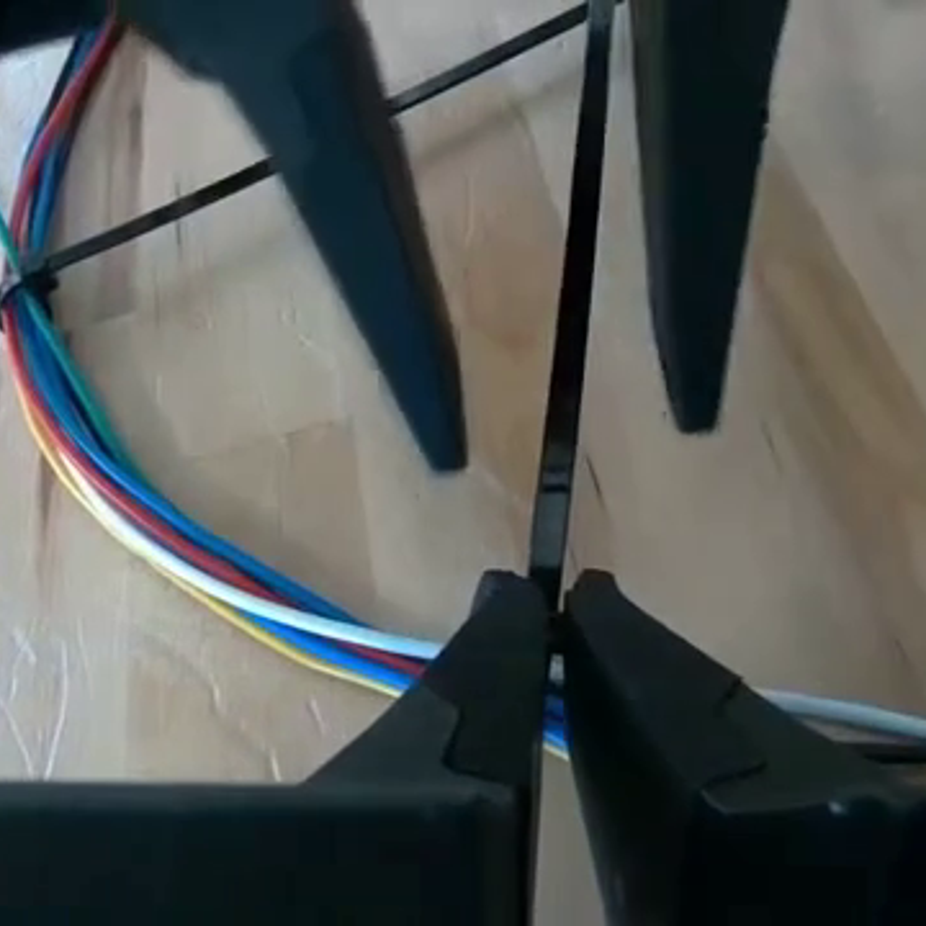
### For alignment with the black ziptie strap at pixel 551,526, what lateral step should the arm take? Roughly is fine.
With respect to the gripper tips, the lateral displacement of the black ziptie strap at pixel 551,526 is 3 millimeters to the right.

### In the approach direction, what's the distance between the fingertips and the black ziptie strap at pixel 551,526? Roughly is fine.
Ignoring sideways offset, the black ziptie strap at pixel 551,526 is ahead of the fingertips along the approach axis by 24 millimeters.

